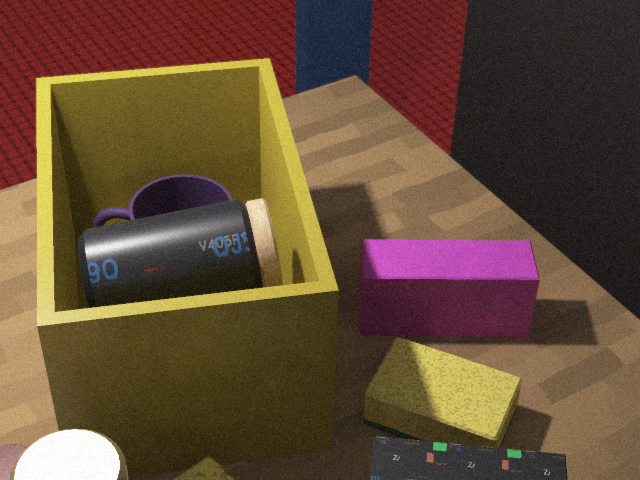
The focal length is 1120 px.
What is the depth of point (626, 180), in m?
1.19
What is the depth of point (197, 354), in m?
0.77
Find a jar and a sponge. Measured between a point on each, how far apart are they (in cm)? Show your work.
Jar: pixel (180, 254), depth: about 79.8 cm
Sponge: pixel (440, 397), depth: about 85.9 cm
Difference across the image: about 22.2 cm
Depth difference = 85.9 - 79.8 = 6.1 cm
Distance = sqrt(difference across the image^2 + depth difference^2) = sqrt(22.2^2 + 6.1^2) = 23.0 cm
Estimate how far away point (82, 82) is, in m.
0.94
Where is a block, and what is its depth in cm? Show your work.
Location: (446, 288)
Edge pixels: (358, 287), (537, 288)
Span in pixels = sqrt((537 - 358)^2 + (288 - 287)^2) = 179 px
Real span: about 14.8 cm
Depth = focal length * real span / span in pixels = 1120 * 14.8 / 179 = 92.6 cm
